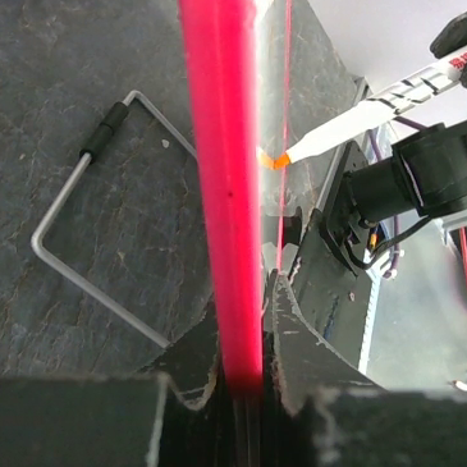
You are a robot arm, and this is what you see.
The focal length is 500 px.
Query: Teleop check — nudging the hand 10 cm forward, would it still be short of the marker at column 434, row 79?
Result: No
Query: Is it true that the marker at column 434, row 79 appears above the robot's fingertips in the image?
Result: Yes
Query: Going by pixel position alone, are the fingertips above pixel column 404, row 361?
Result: Yes
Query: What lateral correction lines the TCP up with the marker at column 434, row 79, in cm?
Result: Right by 6.1 cm
